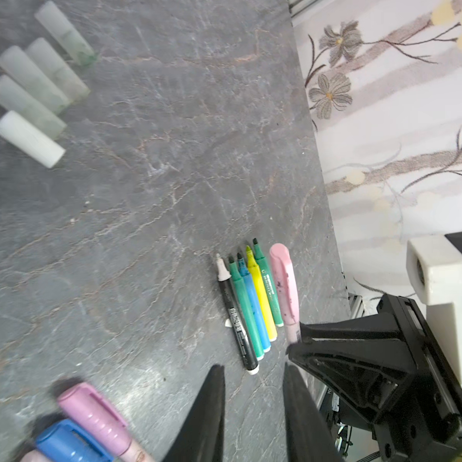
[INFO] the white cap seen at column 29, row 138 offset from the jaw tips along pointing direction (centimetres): 9.9
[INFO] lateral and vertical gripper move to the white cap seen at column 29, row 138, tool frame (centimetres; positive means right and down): [-13.2, -6.4]
